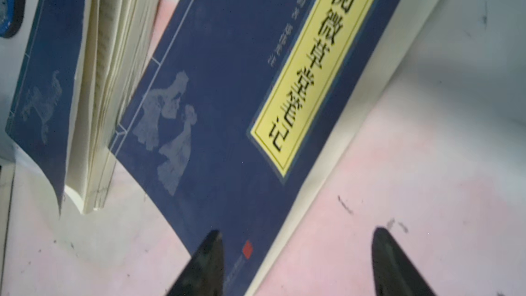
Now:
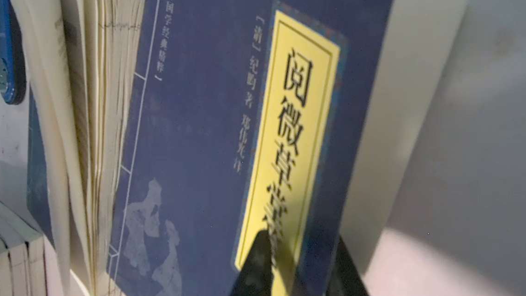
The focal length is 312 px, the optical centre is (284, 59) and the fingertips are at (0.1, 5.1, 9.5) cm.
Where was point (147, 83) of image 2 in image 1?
out of view
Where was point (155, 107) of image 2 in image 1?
[201, 14]
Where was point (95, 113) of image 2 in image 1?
[123, 23]
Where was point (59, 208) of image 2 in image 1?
[77, 92]
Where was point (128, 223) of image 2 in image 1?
[145, 106]
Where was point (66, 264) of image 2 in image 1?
[66, 154]
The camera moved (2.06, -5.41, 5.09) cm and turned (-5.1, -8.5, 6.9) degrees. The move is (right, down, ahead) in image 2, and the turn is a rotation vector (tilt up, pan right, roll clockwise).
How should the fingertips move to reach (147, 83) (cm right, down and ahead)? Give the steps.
Match in image 1: out of view, so can't triangulate
Depth ≈ 13.7 cm
Right of the camera = (x - centre x) · depth / focal length = (147 - 284) · 13.7 / 312 = -6.0 cm
Down from the camera = (y - centre y) · depth / focal length = (83 - 59) · 13.7 / 312 = 1.1 cm
Offset = (right, down, depth) - fingertips = (-6.0, 1.1, 13.7) - (0.1, 5.1, 9.5) = (-6.1, -4.0, 4.2) cm
Between the fingers? no
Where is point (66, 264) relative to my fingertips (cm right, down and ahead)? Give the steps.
Match in image 1: (66, 154)
Lens distortion: small
Without the rotation = (66, 154) rotated by (5.1, 8.5, -6.9) degrees = (143, 138)
Parallax in y = 138 - 264 = -126 px
Pixels from centre = 138 - 59 = 79 px
Depth = (focal length · move down - pixels from centre · move ahead) / parallax = (312 · (-5.41) - 79 · 5.09) / (-126) = (-1687.92 - 402.11) / (-126) = -2090.03 / (-126) = 16.6 cm
Right of the camera ≈ -11.7 cm
Down from the camera ≈ 10.2 cm
Offset = (right, down, depth) - fingertips = (-11.7, 10.2, 16.6) - (0.1, 5.1, 9.5) = (-11.8, 5.1, 7.1) cm
Between the fingers? no
